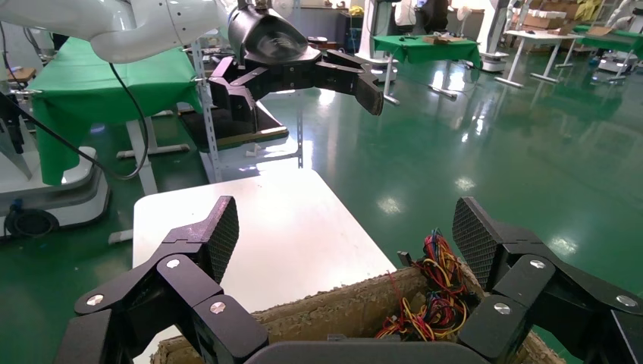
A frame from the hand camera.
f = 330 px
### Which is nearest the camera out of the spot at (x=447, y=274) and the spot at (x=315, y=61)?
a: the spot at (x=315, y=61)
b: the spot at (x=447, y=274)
a

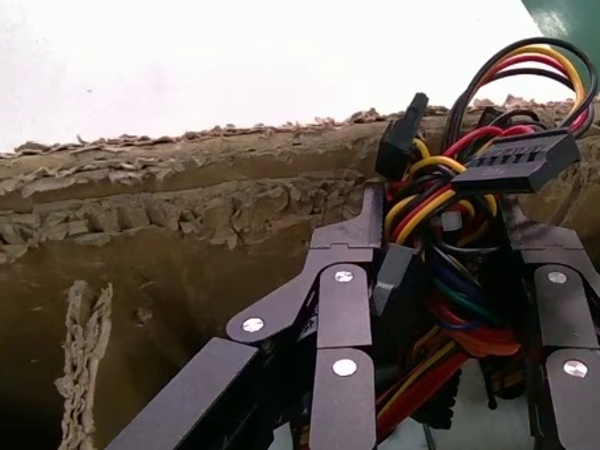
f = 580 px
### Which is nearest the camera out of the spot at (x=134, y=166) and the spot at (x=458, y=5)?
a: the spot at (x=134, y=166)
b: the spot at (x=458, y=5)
a

